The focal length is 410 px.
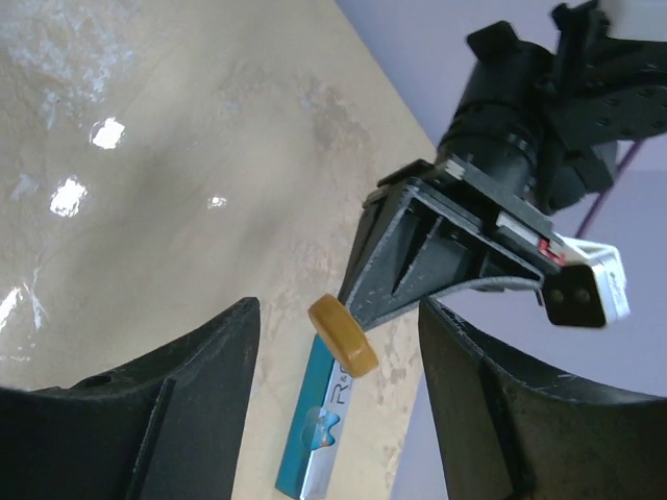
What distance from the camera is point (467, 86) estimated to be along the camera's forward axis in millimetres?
259

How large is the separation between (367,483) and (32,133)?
1.964ft

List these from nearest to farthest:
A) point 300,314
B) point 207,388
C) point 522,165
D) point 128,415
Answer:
point 128,415
point 207,388
point 522,165
point 300,314

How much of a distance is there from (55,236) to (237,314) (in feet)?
0.86

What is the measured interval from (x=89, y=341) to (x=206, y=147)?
7.98 inches

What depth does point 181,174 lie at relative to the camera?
382 mm

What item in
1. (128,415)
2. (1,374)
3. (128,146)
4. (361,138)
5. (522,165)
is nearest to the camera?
(128,415)

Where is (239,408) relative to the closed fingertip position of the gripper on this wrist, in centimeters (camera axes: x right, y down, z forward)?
(-2.9, 2.8, -2.7)

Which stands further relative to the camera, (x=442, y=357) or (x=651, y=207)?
(x=651, y=207)

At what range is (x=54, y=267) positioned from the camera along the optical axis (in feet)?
1.01

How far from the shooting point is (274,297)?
1.540ft

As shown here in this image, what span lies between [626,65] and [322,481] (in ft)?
1.59

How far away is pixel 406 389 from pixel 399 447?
9.7 cm

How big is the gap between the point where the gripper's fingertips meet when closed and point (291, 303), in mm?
347

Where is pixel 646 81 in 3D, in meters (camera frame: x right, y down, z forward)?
(0.138, -0.079, 0.184)

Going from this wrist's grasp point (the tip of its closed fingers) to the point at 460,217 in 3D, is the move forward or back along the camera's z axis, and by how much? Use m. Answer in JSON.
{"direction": "forward", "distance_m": 0.063}

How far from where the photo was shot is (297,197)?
492mm

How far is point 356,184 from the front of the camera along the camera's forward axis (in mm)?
577

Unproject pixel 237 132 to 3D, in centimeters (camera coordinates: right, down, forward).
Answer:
(-10.9, -12.9, 42.6)

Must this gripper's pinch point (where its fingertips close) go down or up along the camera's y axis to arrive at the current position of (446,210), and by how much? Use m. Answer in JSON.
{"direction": "up", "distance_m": 0.041}

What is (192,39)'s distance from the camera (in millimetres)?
385

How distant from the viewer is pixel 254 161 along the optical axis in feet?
1.46

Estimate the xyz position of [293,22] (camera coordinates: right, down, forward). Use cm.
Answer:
(-5.7, -27.6, 47.9)

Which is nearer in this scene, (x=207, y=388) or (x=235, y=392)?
(x=207, y=388)

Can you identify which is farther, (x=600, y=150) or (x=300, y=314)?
(x=300, y=314)

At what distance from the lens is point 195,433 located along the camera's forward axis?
0.09 metres

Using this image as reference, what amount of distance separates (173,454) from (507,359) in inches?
2.73
